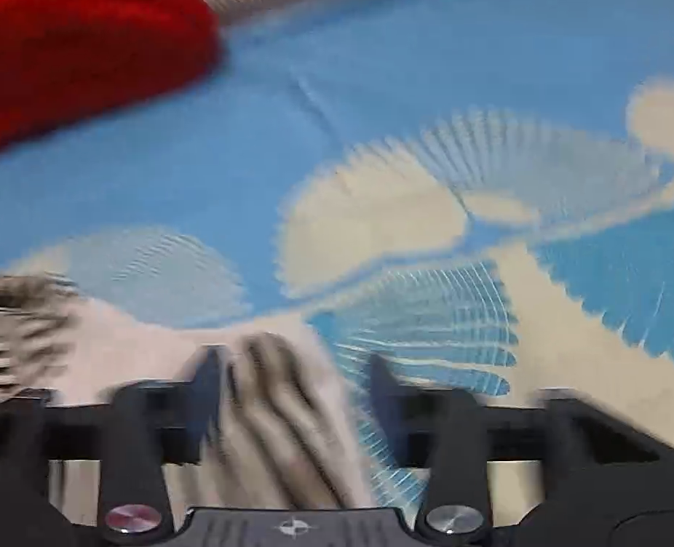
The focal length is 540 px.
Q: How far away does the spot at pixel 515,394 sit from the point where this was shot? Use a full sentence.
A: In camera coordinates, the spot at pixel 515,394 has a depth of 24.2 centimeters.
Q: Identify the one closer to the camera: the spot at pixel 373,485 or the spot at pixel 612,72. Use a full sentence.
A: In the comparison between the spot at pixel 373,485 and the spot at pixel 612,72, the closer to the camera is the spot at pixel 373,485.
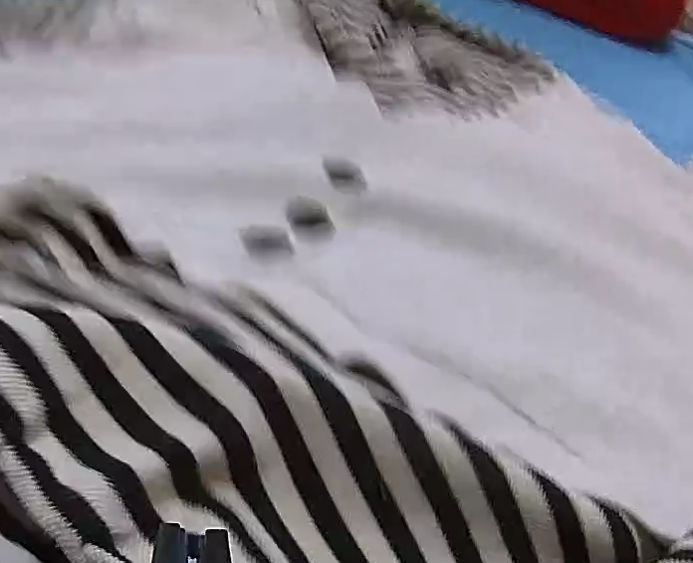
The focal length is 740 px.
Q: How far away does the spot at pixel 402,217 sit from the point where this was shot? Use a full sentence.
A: In camera coordinates, the spot at pixel 402,217 has a depth of 35.3 centimeters.
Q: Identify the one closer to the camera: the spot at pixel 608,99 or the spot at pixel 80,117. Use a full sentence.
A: In the comparison between the spot at pixel 608,99 and the spot at pixel 80,117, the closer to the camera is the spot at pixel 80,117.
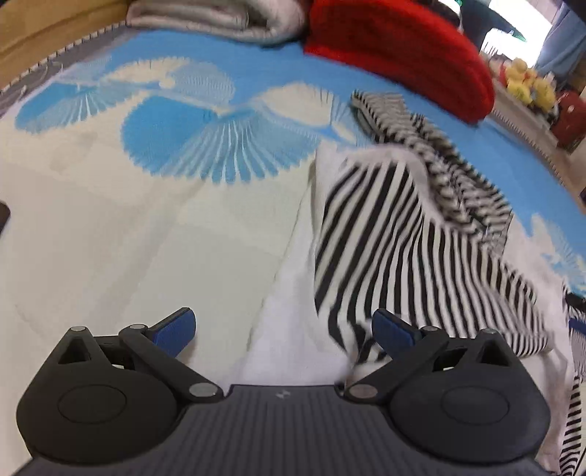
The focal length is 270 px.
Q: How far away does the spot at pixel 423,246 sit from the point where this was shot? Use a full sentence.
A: In camera coordinates, the spot at pixel 423,246 has a depth of 27.1 centimeters.
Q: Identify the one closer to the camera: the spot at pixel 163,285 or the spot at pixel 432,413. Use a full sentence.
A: In the comparison between the spot at pixel 163,285 and the spot at pixel 432,413, the closer to the camera is the spot at pixel 432,413.
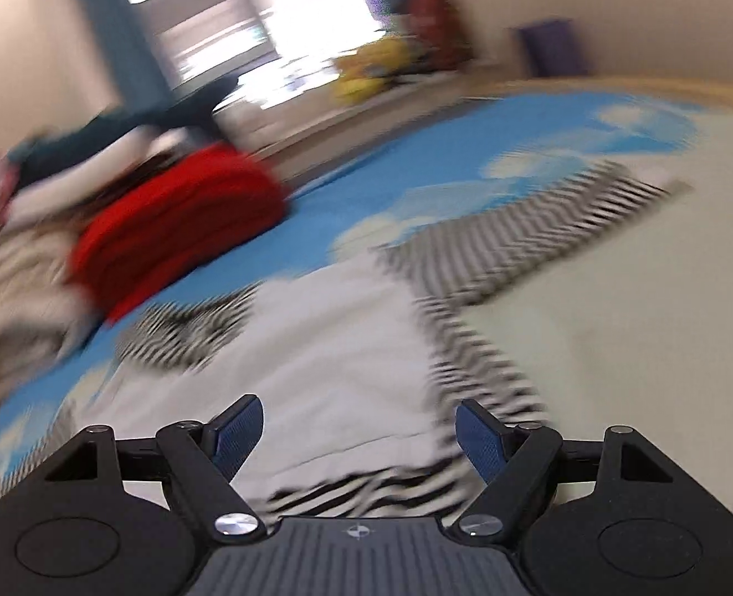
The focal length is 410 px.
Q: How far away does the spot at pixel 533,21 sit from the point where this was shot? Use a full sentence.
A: In camera coordinates, the spot at pixel 533,21 has a depth of 115.7 centimeters.
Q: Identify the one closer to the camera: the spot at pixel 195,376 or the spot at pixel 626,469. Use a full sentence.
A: In the comparison between the spot at pixel 195,376 and the spot at pixel 626,469, the closer to the camera is the spot at pixel 626,469.
